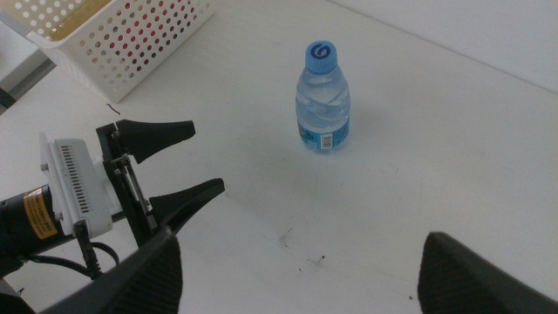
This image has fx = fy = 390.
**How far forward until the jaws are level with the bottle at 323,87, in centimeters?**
Around 31.6 cm forward.

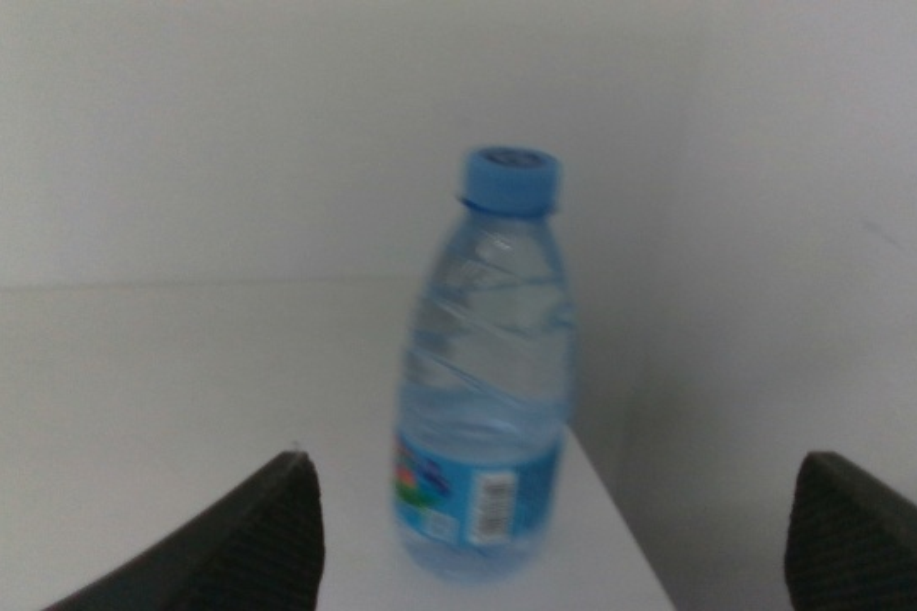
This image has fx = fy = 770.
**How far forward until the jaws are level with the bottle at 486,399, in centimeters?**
Around 13.9 cm forward.

